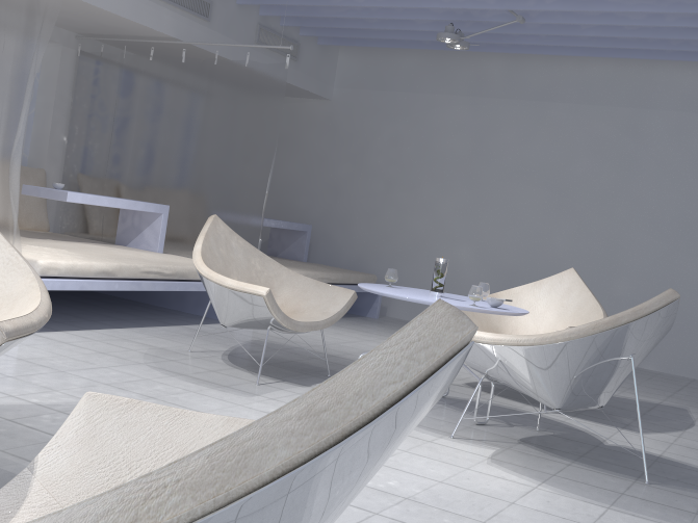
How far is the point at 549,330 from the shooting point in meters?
5.38

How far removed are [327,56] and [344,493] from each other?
833 centimetres

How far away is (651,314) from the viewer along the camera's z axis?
357 cm

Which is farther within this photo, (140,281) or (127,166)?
(127,166)

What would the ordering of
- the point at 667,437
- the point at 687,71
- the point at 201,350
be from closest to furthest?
the point at 667,437, the point at 201,350, the point at 687,71

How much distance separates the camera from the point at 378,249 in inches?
350

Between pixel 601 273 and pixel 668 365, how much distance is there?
91cm

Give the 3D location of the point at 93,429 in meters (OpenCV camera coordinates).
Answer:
(-0.42, 0.28, 1.49)

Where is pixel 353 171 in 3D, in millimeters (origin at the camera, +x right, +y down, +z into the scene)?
(37, -884, 9027)

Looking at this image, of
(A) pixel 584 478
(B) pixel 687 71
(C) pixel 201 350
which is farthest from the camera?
(B) pixel 687 71

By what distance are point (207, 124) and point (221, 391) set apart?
3130mm

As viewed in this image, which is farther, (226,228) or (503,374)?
(226,228)

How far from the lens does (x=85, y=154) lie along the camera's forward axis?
720 centimetres

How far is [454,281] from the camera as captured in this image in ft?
28.0

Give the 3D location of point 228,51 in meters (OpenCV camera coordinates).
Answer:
(-0.99, -1.72, 7.48)

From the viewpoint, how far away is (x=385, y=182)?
888 cm

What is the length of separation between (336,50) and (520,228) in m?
2.55

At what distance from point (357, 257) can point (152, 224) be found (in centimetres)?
271

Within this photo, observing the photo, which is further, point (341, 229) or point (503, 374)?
point (341, 229)

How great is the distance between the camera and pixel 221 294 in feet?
14.4

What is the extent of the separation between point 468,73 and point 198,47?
8.76 feet

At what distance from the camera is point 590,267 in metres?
8.01

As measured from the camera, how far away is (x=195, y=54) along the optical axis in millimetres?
7516
